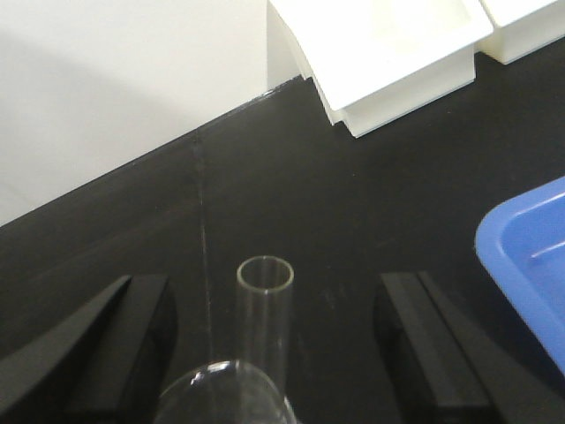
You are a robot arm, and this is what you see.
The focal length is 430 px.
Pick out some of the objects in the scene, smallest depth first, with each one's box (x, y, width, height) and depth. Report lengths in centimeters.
- blue plastic tray: [475, 177, 90, 198], 26.5 cm
- white plastic bin: [478, 0, 87, 64], 40.4 cm
- white plastic bin: [270, 0, 223, 137], 54.2 cm

